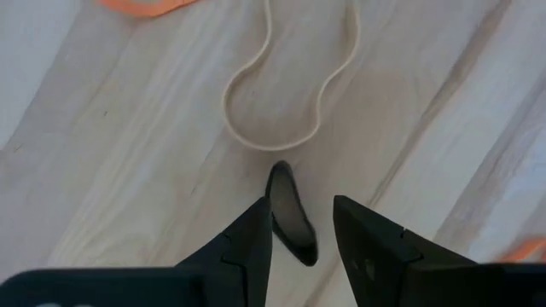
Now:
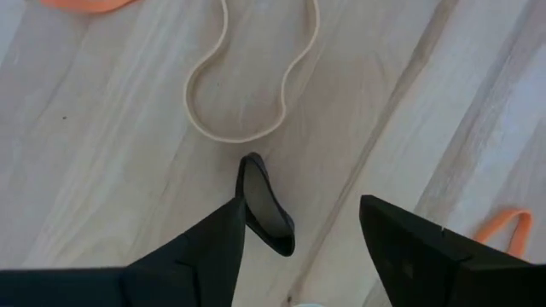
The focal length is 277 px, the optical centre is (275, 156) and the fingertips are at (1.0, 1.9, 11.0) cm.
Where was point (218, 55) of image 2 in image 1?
[258, 65]
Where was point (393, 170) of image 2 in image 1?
[420, 190]
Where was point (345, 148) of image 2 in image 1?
[374, 164]
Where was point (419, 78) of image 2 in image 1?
[453, 99]
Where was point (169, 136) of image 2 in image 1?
[202, 139]
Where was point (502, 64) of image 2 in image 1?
[539, 92]
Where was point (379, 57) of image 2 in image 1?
[414, 75]
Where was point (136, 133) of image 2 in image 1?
[170, 134]
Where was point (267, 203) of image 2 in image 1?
[293, 211]
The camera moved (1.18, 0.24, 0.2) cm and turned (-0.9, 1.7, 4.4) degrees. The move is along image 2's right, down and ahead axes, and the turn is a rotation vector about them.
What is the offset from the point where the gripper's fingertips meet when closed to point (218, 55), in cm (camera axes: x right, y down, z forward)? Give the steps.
Same point in image 1: (258, 65)
Lens distortion: small
With the camera's turn undone = (258, 65) rotated by (0.9, -1.7, -4.4) degrees = (242, 62)
Parallax in x = 242 − 218 = 24 px
Pixels from centre = 242 − 275 = -33 px
Depth = (focal length × move right − pixels from centre × move ahead) ÷ parallax = (277 × 1.18 − (-33) × 0.2) ÷ 24 = (326.86 − (-6.6)) ÷ 24 = 333.46 ÷ 24 = 13.9 cm
Right of the camera = (x − centre x) × depth ÷ focal length = (218 − 275) × 13.9 ÷ 277 = -2.9 cm
Down from the camera = (y − centre y) × depth ÷ focal length = (55 − 156) × 13.9 ÷ 277 = -5.1 cm
Offset = (right, down, depth) − fingertips = (-2.9, -5.1, 13.9) − (1.0, 1.9, 11.0) = (-3.9, -7.0, 2.9) cm
If I closed now, would that point be between the fingertips? no
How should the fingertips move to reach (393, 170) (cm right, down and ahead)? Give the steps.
Same point in image 1: (420, 190)
Lens distortion: small
With the camera's turn undone = (420, 190) rotated by (0.9, -1.7, -4.4) degrees = (411, 174)
Parallax in x = 411 − 393 = 18 px
Pixels from centre = 411 − 275 = 136 px
Depth = (focal length × move right − pixels from centre × move ahead) ÷ parallax = (277 × 1.18 − 136 × 0.2) ÷ 18 = (326.86 − 27.2) ÷ 18 = 299.66 ÷ 18 = 16.6 cm
Right of the camera = (x − centre x) × depth ÷ focal length = (393 − 275) × 16.6 ÷ 277 = 7.1 cm
Down from the camera = (y − centre y) × depth ÷ focal length = (170 − 156) × 16.6 ÷ 277 = 0.8 cm
Offset = (right, down, depth) − fingertips = (7.1, 0.8, 16.6) − (1.0, 1.9, 11.0) = (6.1, -1.1, 5.6) cm
If I closed now, would that point be between the fingertips? no
